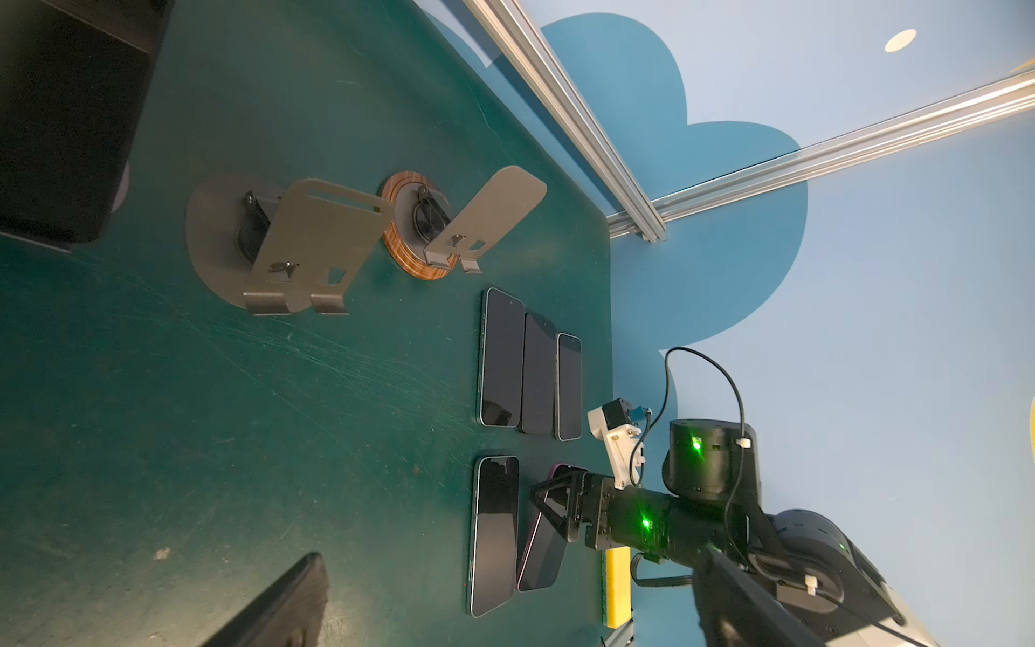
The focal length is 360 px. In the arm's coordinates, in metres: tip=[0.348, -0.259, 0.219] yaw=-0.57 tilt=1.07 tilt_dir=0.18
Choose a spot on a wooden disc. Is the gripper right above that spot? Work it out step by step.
Wooden disc: pixel (402, 255)
Spot straight below the gripper: (229, 490)
Gap right in the picture ~ 0.103 m
Gap up in the picture ~ 0.171 m
Picture right, in the arm's axes = (cos(yaw), sin(yaw)) = (cos(-0.57), sin(-0.57)) = (0.842, -0.540)
Picture up, in the arm's axes = (-sin(yaw), cos(yaw)) = (0.540, 0.842)
Move = gap right * picture right + gap up * picture up = 0.103 * (0.842, -0.540) + 0.171 * (0.540, 0.842) = (0.179, 0.088) m
Goal = tip + move = (0.348, -0.259) + (0.179, 0.088) = (0.527, -0.171) m
Distance to move = sqrt(0.179**2 + 0.088**2) = 0.199 m
Lined up (within 0.02 m)? 0.199 >= 0.02, so no
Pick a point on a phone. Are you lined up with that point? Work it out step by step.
Phone: pixel (539, 551)
Spot straight below the gripper: (229, 490)
Gap right in the picture ~ 0.322 m
Gap up in the picture ~ -0.108 m
Picture right, in the arm's axes = (cos(yaw), sin(yaw)) = (cos(-0.57), sin(-0.57)) = (0.842, -0.540)
Picture up, in the arm's axes = (-sin(yaw), cos(yaw)) = (0.540, 0.842)
Move = gap right * picture right + gap up * picture up = 0.322 * (0.842, -0.540) + (-0.108) * (0.540, 0.842) = (0.213, -0.265) m
Goal = tip + move = (0.348, -0.259) + (0.213, -0.265) = (0.561, -0.524) m
Distance to move = sqrt(0.213**2 + (-0.265)**2) = 0.340 m
Lined up (within 0.02 m)? 0.340 >= 0.02, so no
